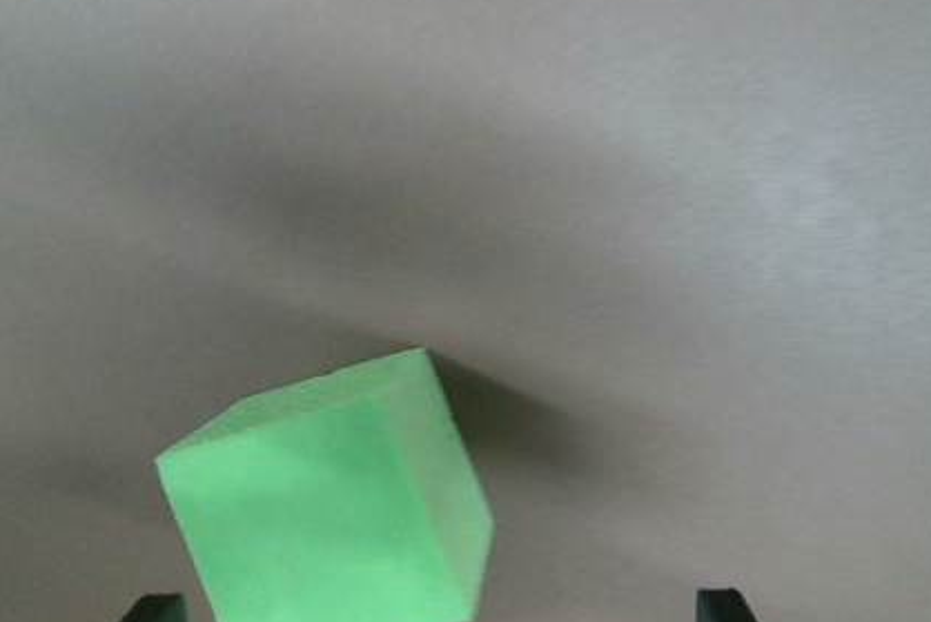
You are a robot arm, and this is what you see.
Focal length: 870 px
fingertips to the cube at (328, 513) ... 4.4 centimetres
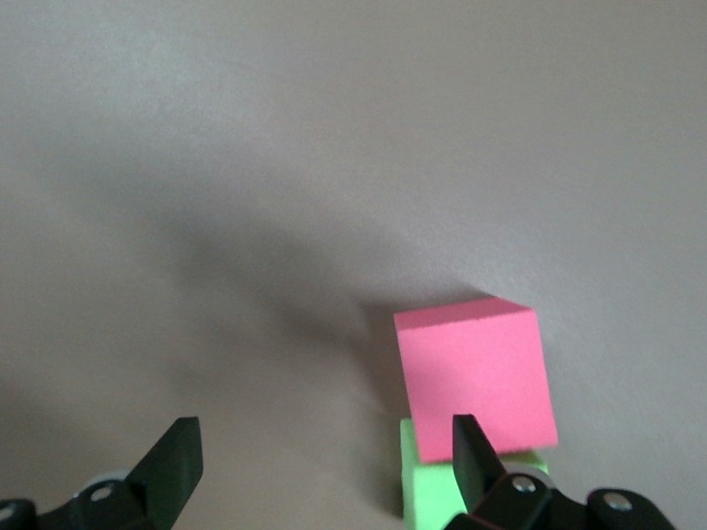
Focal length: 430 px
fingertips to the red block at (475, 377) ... 6.9 centimetres
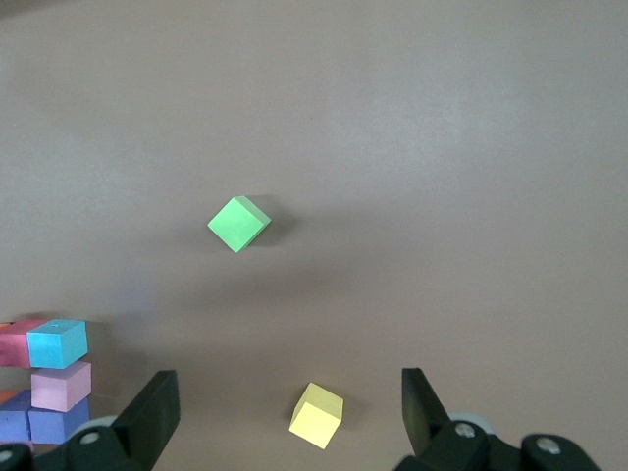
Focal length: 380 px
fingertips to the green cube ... 39.9 centimetres
